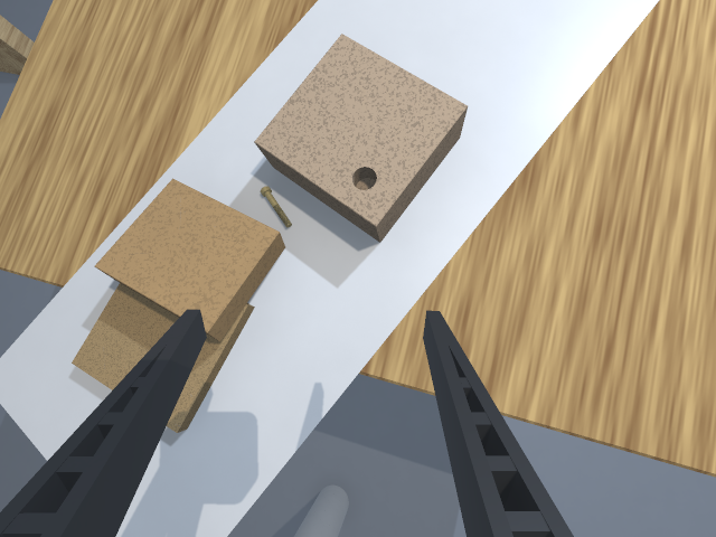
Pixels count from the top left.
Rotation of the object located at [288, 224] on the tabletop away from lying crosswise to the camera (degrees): 56
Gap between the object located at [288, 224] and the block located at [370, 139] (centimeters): 1.4
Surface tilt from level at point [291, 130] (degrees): 0
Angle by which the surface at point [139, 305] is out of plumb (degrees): 90
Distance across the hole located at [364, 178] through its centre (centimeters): 1.6
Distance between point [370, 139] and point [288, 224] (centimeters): 8.5
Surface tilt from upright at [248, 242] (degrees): 76
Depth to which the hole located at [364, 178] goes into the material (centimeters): 1.7
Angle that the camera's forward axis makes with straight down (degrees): 13
